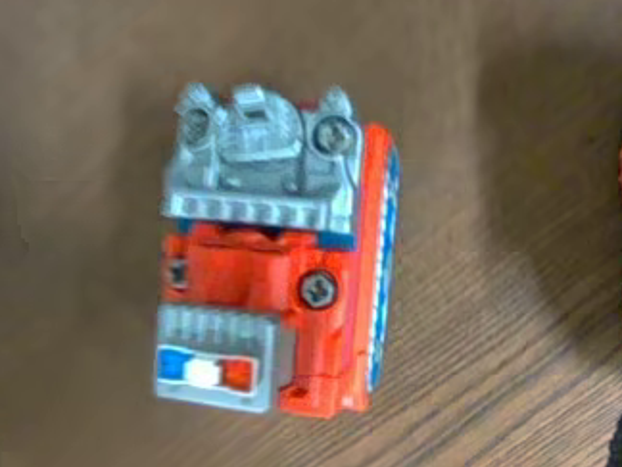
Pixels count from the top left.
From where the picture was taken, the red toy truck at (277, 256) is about 16.7 cm away.
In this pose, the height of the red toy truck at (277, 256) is 8.5 cm.
